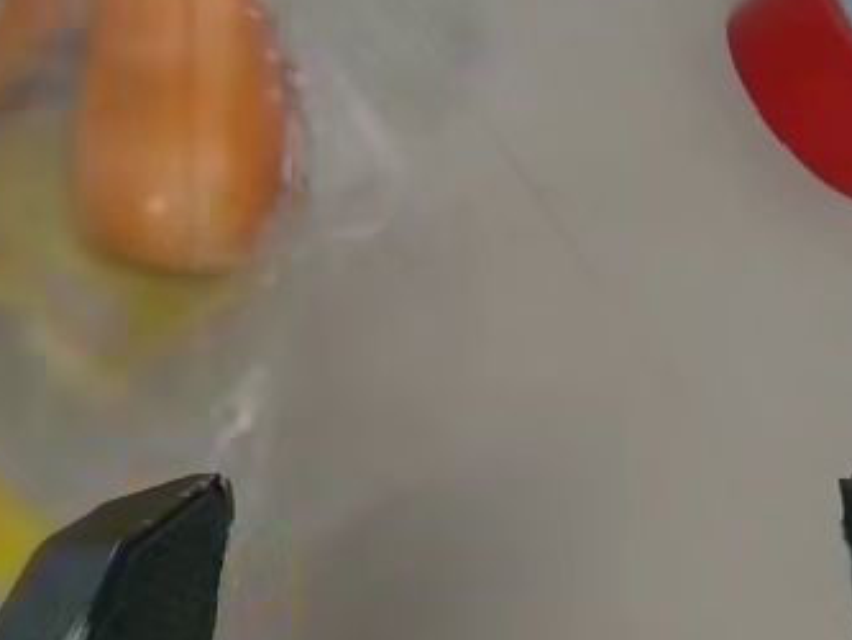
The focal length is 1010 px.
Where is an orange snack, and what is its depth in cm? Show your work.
Position in the image: (180, 129)
Edge pixels: (81, 96), (286, 109)
Size in pixels = √((286 − 81)² + (109 − 96)²) = 205 px
Physical size ≈ 4.1 cm
Depth = focal length × physical size ÷ size in pixels = 1010 × 4.1 ÷ 205 = 20.2 cm
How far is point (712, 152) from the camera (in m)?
0.384
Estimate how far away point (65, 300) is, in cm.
19.6
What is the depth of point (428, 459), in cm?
22.9
